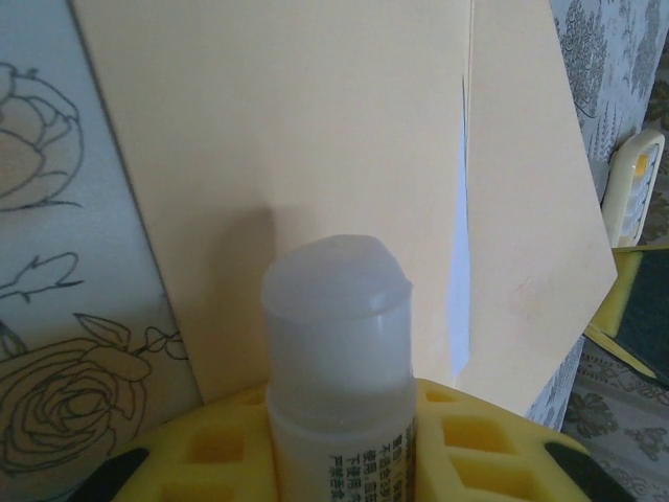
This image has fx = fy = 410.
How far away from the viewer does the surface at (350, 142) sit?
[A] 94 mm
[B] 173 mm
[A] 94 mm
Can you tell if the surface at (166, 198) is more than 40 mm away from the camera?
[A] Yes
[B] No
[A] Yes
Is the envelope located at (282, 157) in front of the letter located at (457, 282), as seen from the camera?
[A] Yes
[B] No
[A] Yes
Tell me how far it is between the envelope located at (282, 157) and the white glue stick located at (337, 345).
[A] 120 mm
[B] 71 mm
[C] 42 mm
[C] 42 mm
